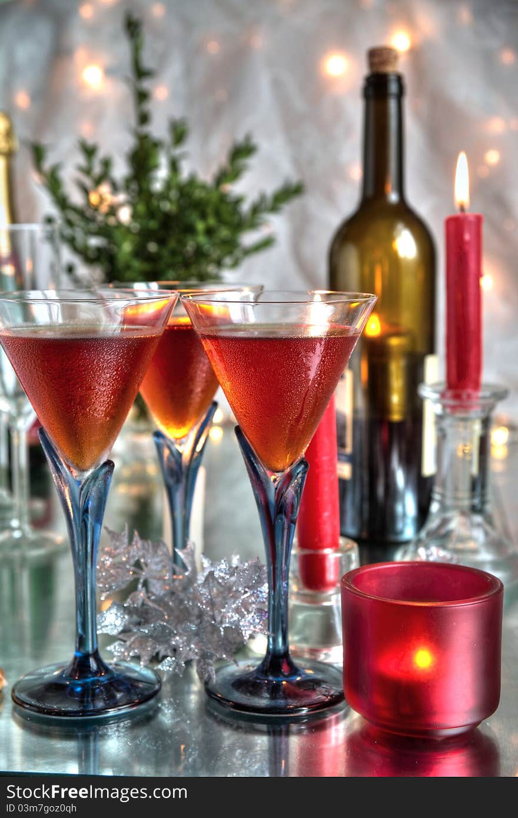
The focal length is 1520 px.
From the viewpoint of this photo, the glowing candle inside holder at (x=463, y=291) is 89.7 centimetres away.
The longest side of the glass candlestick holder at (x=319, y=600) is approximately 6.7 centimetres.
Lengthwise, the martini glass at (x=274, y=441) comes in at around 20.2 centimetres.
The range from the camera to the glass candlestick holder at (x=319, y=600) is 81.9 centimetres.
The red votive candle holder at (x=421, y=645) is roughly 7.3 centimetres across.
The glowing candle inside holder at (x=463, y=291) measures 1.9 centimetres across.
